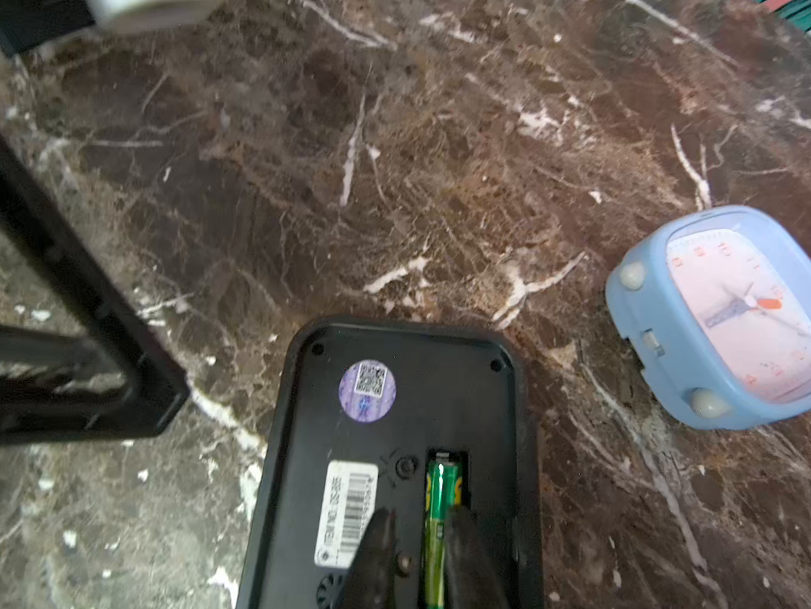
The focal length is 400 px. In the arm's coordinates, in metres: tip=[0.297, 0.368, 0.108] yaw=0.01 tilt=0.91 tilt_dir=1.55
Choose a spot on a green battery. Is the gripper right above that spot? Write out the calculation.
Green battery: pixel (439, 480)
Spot straight below the gripper: (411, 516)
Offset right in the picture ≈ 0.011 m
Offset up in the picture ≈ 0.011 m
Picture right, in the arm's axes = (cos(yaw), sin(yaw)) = (cos(0.01), sin(0.01)) = (1.000, 0.010)
Picture up, in the arm's axes = (-sin(yaw), cos(yaw)) = (-0.010, 1.000)
Move = offset right · picture right + offset up · picture up = 0.011 · (1.000, 0.010) + 0.011 · (-0.010, 1.000) = (0.011, 0.011) m
Target = tip + move = (0.297, 0.368) + (0.011, 0.011) = (0.308, 0.379) m
Distance to move = √(0.011² + 0.011²) = 0.016 m
Lined up (within 0.02 m)? 0.016 < 0.02, so yes
